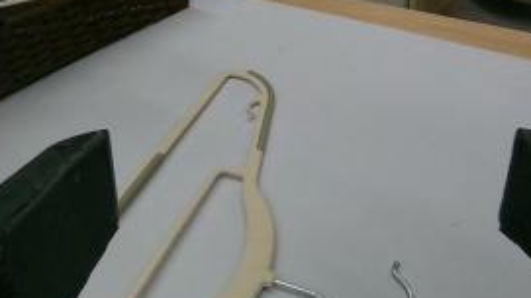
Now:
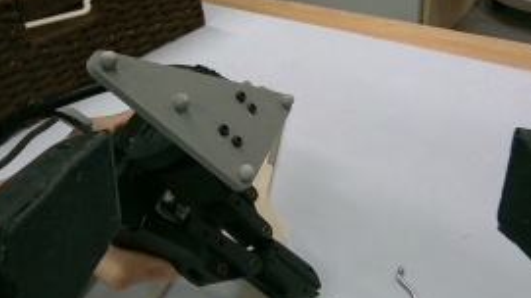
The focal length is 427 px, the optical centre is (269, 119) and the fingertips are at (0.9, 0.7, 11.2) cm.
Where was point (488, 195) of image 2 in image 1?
[482, 183]
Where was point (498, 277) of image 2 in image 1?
[491, 268]
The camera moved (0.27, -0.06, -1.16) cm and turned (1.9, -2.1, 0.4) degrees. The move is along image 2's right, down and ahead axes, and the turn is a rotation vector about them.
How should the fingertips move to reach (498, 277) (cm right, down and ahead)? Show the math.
Match in image 1: (491, 268)
Lens distortion: small
With the camera's turn undone = (491, 268) rotated by (-1.9, 2.1, -0.4) degrees = (515, 286)
Disparity in x = 515 - 498 = 17 px
Pixels from centre = 515 - 269 = 246 px
Depth = (focal length × move right - pixels from centre × move ahead) / disparity = (427 × 0.27 - 246 × (-1.16)) / 17 = (115.29 - (-285.36)) / 17 = 400.65 / 17 = 23.6 cm
Right of the camera = (x - centre x) × depth / focal length = (498 - 269) × 23.6 / 427 = 12.7 cm
Down from the camera = (y - centre y) × depth / focal length = (277 - 119) × 23.6 / 427 = 8.7 cm
Offset = (right, down, depth) - fingertips = (12.7, 8.7, 23.6) - (0.9, 0.7, 11.2) = (11.8, 8.0, 12.4) cm
Would closing now pinch that exact spot? no
